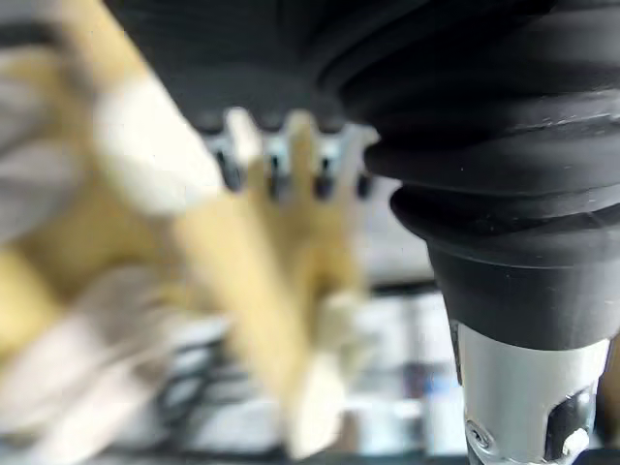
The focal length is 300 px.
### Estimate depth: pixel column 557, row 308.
7.9 centimeters

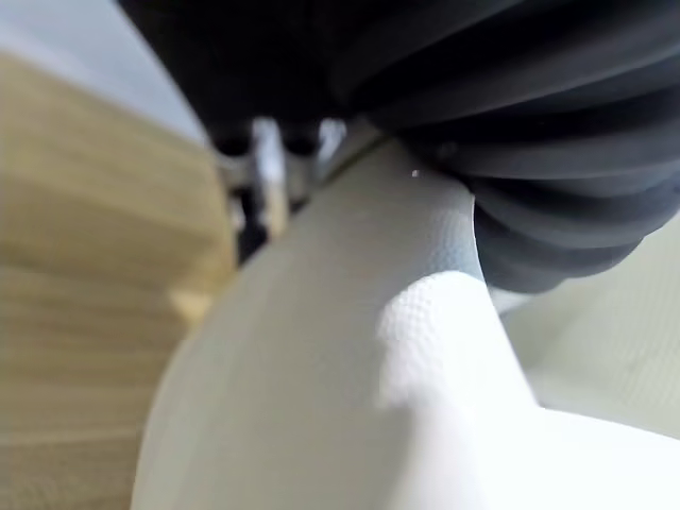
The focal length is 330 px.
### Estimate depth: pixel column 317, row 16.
6.0 centimeters

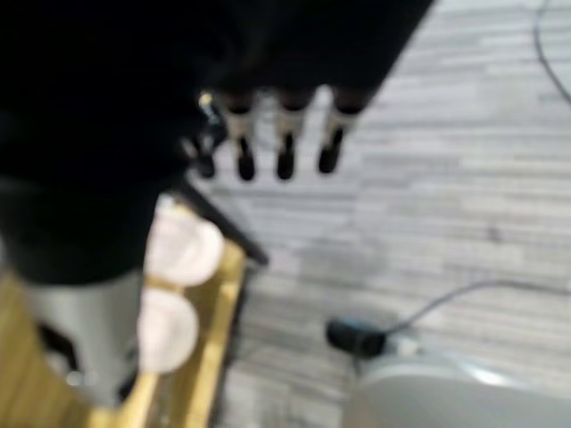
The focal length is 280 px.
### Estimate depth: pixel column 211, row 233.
42.1 centimeters

